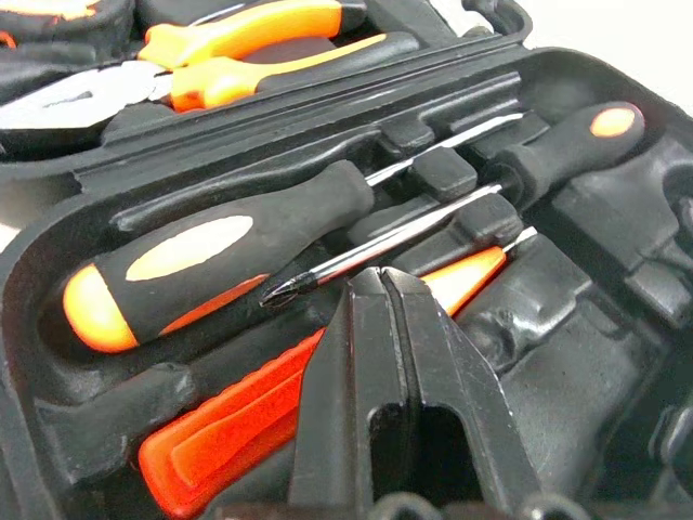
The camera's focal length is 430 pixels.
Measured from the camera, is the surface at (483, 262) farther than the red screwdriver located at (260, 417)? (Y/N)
Y.
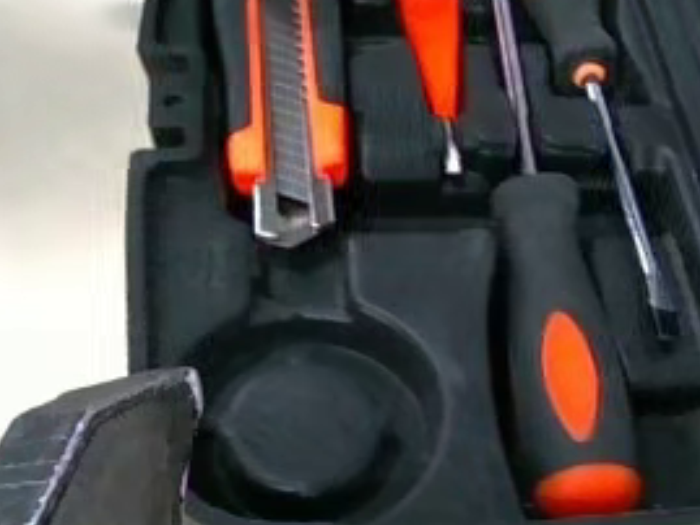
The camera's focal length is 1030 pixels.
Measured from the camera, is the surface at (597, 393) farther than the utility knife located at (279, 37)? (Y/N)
N.
